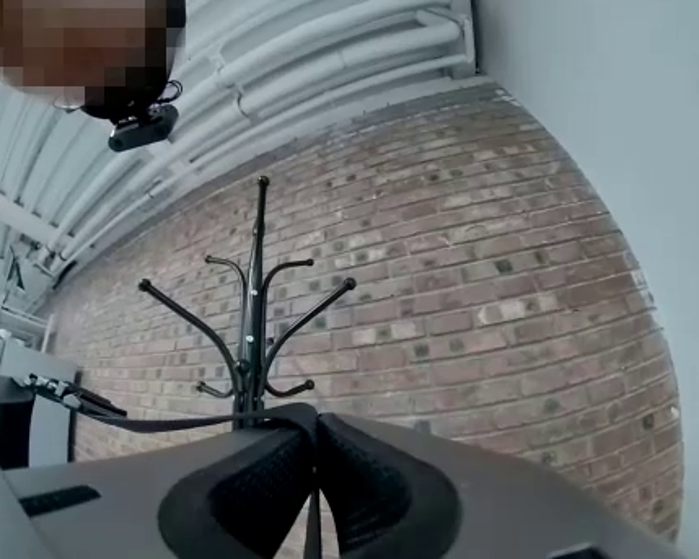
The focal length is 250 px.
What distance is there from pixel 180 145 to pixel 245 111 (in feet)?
1.380

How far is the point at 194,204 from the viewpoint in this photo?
4.021 ft

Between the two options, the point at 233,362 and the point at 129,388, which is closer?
the point at 233,362

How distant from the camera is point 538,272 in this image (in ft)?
1.872

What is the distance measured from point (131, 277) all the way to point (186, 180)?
0.713 meters

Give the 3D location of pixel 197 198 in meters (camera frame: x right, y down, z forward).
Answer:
(-0.878, -0.494, 1.244)

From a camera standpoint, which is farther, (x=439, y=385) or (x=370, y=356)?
(x=370, y=356)

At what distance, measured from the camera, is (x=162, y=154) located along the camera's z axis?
1.056 meters

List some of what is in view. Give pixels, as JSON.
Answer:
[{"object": "strap", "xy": [165, 422]}]

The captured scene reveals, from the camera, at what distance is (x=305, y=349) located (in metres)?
0.661

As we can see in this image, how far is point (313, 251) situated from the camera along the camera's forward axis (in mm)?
800

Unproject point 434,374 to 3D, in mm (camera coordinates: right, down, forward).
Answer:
(202, 218, 547)

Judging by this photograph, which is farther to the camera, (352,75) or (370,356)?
(352,75)

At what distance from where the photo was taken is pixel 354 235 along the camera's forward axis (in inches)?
30.81

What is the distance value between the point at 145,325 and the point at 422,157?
4.615ft

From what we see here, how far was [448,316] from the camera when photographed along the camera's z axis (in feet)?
1.949

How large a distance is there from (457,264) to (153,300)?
50.78 inches

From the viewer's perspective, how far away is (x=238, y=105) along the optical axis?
36.42 inches
